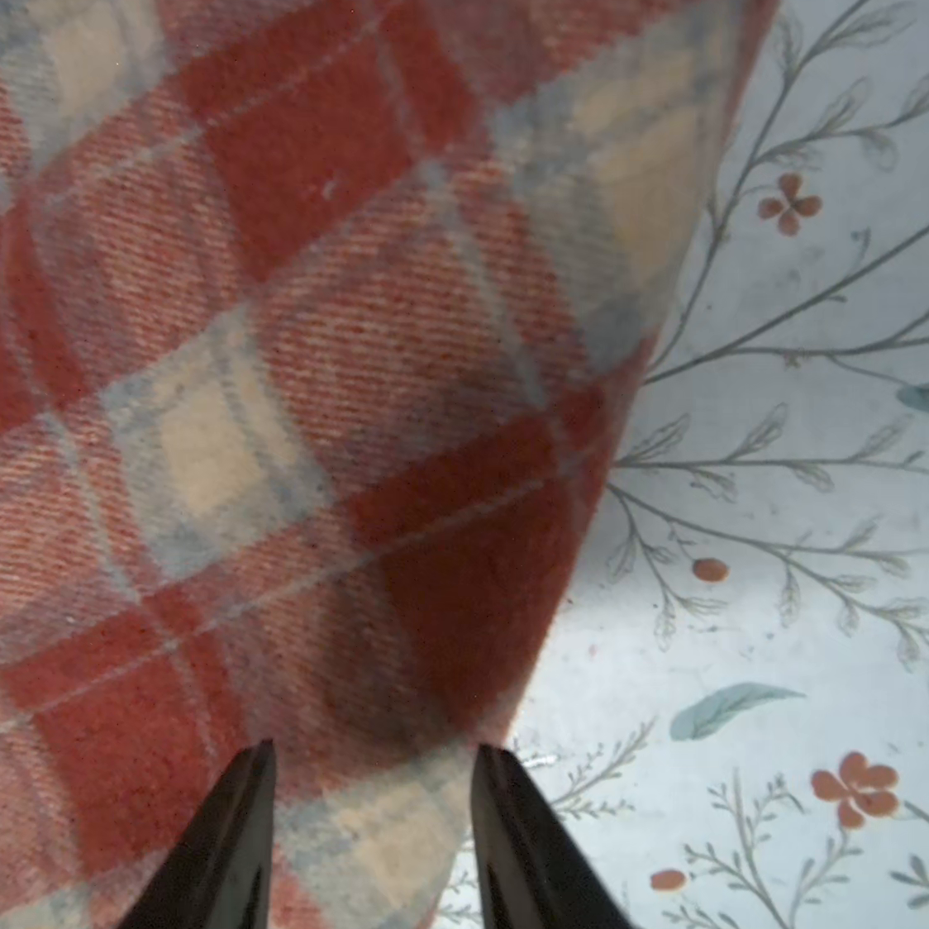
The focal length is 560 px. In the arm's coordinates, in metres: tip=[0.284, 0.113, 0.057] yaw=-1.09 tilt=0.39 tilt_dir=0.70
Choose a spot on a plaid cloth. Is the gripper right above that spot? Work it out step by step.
Plaid cloth: at (137, 304)
Spot straight below the gripper: (408, 648)
Offset right in the picture ≈ -0.056 m
Offset up in the picture ≈ 0.080 m
Picture right, in the arm's axes = (cos(yaw), sin(yaw)) = (cos(-1.09), sin(-1.09)) = (0.462, -0.887)
Picture up, in the arm's axes = (-sin(yaw), cos(yaw)) = (0.887, 0.462)
Move = offset right · picture right + offset up · picture up = -0.056 · (0.462, -0.887) + 0.080 · (0.887, 0.462) = (0.045, 0.087) m
Target = tip + move = (0.284, 0.113) + (0.045, 0.087) = (0.329, 0.200) m
Length of the move = √(0.045² + 0.087²) = 0.098 m
Lined up (within 0.02 m)? 0.098 ≥ 0.02, so no
